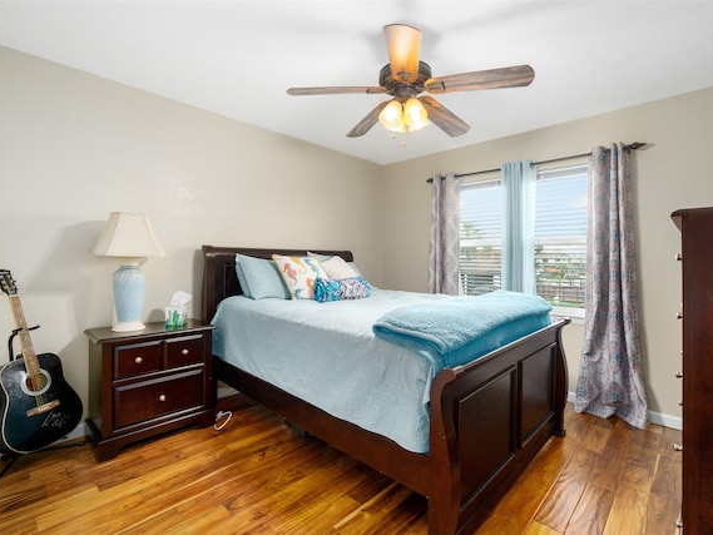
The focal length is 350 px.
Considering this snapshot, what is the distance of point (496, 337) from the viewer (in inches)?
66.9

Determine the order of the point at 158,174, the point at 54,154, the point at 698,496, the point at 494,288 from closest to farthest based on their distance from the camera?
the point at 698,496 → the point at 54,154 → the point at 158,174 → the point at 494,288

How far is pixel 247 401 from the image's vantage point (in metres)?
2.98

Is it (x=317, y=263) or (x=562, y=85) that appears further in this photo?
(x=317, y=263)

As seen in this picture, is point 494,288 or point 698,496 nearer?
point 698,496

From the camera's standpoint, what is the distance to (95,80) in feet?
8.02

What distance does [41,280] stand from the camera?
2.24m

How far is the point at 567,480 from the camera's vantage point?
1856 mm

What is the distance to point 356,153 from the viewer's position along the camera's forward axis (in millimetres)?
4048

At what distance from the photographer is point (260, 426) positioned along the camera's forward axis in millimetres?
2500

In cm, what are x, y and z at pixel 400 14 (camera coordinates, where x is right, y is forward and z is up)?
(22, 175, 126)

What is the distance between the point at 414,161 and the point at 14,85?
11.1 feet

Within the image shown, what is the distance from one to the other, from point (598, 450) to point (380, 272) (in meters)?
2.86

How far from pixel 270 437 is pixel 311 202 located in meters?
2.30

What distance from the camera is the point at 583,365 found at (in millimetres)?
2779

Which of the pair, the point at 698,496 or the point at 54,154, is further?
the point at 54,154

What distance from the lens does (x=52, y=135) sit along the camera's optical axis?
2280 mm

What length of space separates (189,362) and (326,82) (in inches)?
84.5

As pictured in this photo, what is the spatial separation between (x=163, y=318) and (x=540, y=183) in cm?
344

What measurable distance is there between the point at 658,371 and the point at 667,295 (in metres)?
0.57

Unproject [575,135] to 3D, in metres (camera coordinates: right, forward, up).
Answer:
(1.88, 2.96, 1.13)

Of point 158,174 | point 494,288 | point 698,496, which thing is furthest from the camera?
point 494,288

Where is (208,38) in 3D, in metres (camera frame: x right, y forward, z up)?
(-0.83, 2.01, 1.30)
